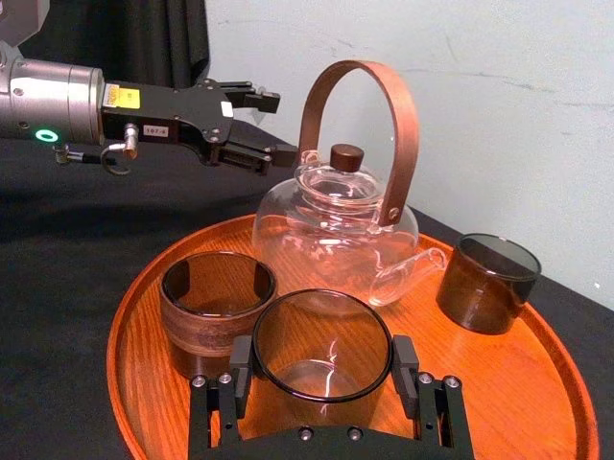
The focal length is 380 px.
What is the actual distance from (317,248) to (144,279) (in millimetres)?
144

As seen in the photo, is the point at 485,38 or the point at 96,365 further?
the point at 485,38

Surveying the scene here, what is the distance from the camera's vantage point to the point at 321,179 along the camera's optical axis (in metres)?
0.31

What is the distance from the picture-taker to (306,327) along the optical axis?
204mm

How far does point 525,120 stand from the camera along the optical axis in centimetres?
40.7

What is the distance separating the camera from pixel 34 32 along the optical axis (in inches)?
9.60

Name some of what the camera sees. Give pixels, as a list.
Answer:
- glass (321, 350)

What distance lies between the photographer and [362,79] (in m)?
0.57

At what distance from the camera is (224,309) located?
28.6 cm

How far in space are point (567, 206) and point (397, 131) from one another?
0.26m

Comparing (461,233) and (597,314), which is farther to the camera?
(461,233)

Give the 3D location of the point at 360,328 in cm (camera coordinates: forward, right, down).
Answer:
(19.3, 2.6, 4.7)

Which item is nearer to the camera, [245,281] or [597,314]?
[245,281]

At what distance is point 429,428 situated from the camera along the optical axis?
0.14 m

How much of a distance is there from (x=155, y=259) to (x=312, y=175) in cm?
15.2

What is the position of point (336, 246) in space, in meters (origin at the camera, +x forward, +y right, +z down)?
(0.281, 0.020, 0.008)

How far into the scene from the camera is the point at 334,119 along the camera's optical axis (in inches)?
25.13

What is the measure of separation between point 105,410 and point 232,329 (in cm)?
9.3
